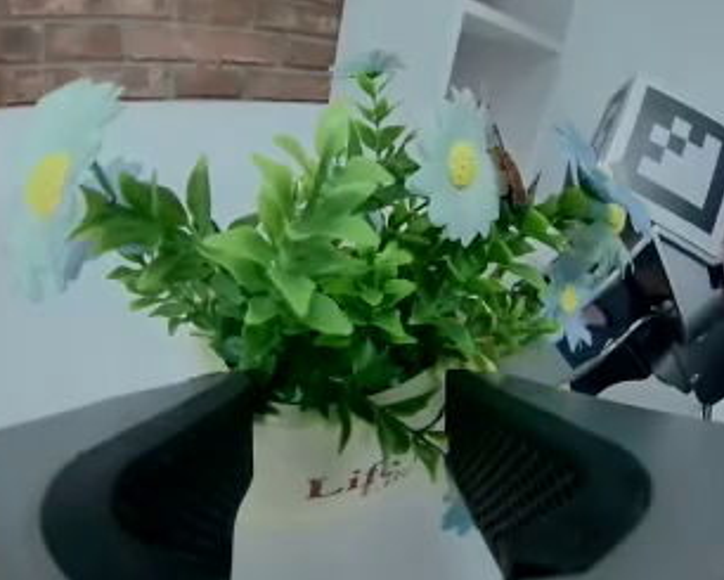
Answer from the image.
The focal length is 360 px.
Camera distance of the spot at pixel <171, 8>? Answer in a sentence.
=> That's 366 millimetres.
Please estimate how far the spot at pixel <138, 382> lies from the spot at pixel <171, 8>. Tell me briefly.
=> About 502 millimetres apart.
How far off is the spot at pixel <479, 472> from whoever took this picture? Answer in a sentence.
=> The depth is 91 millimetres.
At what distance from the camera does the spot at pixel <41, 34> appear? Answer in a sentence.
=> Its depth is about 291 millimetres.
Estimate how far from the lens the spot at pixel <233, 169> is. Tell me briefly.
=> 467 millimetres or so.
